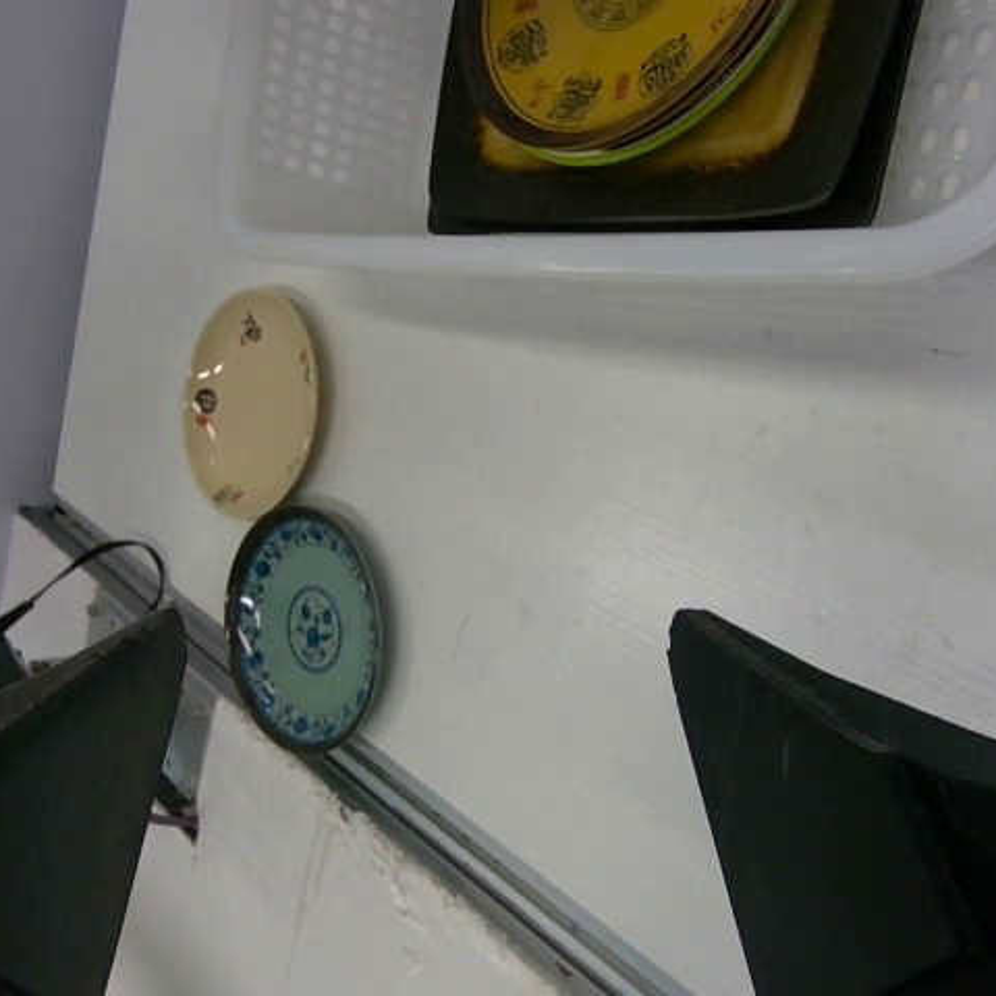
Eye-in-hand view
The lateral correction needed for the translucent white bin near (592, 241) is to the right.
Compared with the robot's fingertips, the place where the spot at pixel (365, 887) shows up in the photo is lower.
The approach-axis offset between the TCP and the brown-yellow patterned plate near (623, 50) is 0.251 m.
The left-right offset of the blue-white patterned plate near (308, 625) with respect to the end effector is 0.073 m to the left.
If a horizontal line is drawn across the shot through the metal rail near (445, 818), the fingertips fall above it.
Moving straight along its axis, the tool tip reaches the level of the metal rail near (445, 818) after 0.081 m.
